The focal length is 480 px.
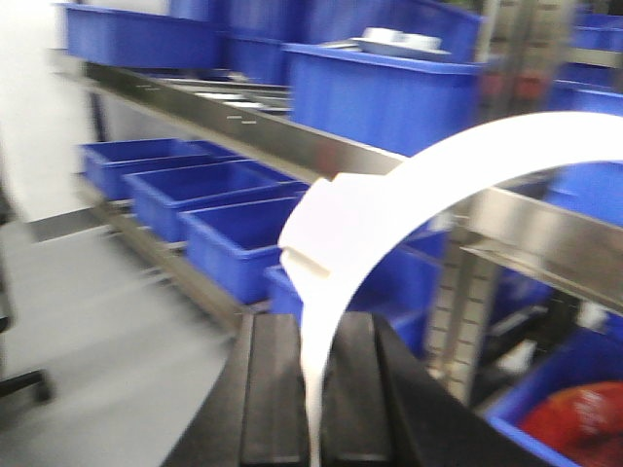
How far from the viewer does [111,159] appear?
2057 millimetres

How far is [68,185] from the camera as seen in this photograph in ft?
7.153

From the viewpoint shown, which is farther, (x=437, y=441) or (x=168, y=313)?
(x=168, y=313)

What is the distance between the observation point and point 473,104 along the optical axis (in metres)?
0.762

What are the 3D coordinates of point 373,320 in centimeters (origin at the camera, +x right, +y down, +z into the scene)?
(1.3, 2.3, 11.0)

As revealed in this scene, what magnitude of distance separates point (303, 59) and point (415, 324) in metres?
0.595

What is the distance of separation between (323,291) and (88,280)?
219.7 cm

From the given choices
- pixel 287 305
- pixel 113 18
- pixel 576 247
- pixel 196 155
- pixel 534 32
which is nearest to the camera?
pixel 576 247

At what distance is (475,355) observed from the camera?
0.875 metres

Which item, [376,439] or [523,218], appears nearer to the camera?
[376,439]

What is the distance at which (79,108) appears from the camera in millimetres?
2090

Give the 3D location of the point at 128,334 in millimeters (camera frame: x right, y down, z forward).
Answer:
(-666, 417, 1751)

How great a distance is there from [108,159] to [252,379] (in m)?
2.160

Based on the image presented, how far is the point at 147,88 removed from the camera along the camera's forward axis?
1351 millimetres

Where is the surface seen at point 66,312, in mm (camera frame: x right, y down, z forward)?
(-947, 361, 1864)

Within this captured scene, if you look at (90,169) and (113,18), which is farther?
(90,169)

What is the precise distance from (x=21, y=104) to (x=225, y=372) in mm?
2258

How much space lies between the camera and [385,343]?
0.096m

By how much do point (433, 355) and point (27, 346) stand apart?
1466mm

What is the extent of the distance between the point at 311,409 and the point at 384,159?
27.84 inches

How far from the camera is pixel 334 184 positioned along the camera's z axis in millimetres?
123

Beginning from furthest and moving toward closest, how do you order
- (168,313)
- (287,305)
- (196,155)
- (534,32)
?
(196,155)
(168,313)
(287,305)
(534,32)

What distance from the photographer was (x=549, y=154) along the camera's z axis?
99 millimetres
